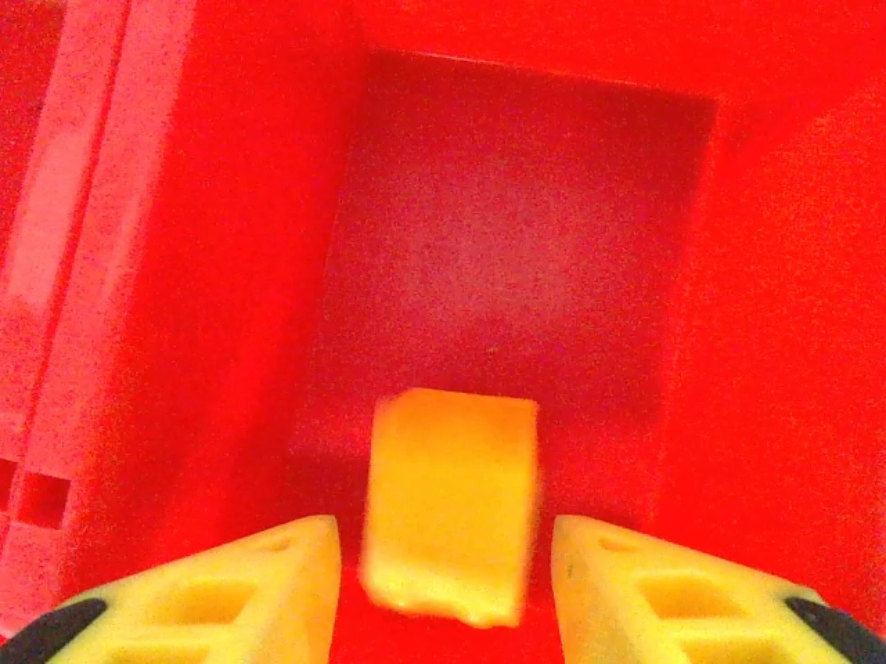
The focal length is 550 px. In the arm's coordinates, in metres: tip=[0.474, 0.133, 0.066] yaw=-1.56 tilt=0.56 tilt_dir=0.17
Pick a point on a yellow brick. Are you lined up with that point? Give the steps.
Yellow brick: at (450, 505)
Spot straight below the gripper: (449, 535)
Offset right in the image ≈ 0.000 m
Offset up in the image ≈ 0.005 m
Image right, in the arm's axes = (cos(yaw), sin(yaw)) = (cos(-1.56), sin(-1.56)) = (0.011, -1.000)
Image up, in the arm's axes = (-sin(yaw), cos(yaw)) = (1.000, 0.011)
Move = offset right · image right + offset up · image up = 0.000 · (0.011, -1.000) + 0.005 · (1.000, 0.011) = (0.005, 0.000) m
New position = tip + move = (0.474, 0.133) + (0.005, 0.000) = (0.479, 0.133) m
Distance to move = √(0.005² + 0.000²) = 0.005 m
Lined up (within 0.02 m)? 0.005 < 0.02, so yes
